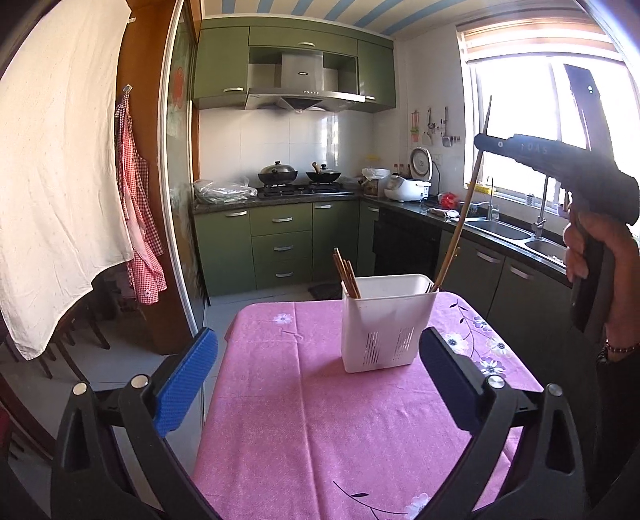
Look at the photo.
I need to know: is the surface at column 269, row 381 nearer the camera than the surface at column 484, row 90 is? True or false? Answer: True.
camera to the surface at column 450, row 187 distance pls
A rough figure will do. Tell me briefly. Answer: Looks like 5 feet.
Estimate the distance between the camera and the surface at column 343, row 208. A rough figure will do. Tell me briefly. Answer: I'd say 6 feet.
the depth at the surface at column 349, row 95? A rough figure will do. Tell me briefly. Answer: About 5 feet.
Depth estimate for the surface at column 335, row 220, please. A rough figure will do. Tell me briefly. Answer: The surface at column 335, row 220 sits about 6 feet away.
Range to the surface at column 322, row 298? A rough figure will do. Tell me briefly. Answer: Roughly 6 feet from the viewpoint.
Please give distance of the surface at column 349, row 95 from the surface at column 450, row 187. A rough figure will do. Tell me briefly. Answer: Best guess: 4 feet.
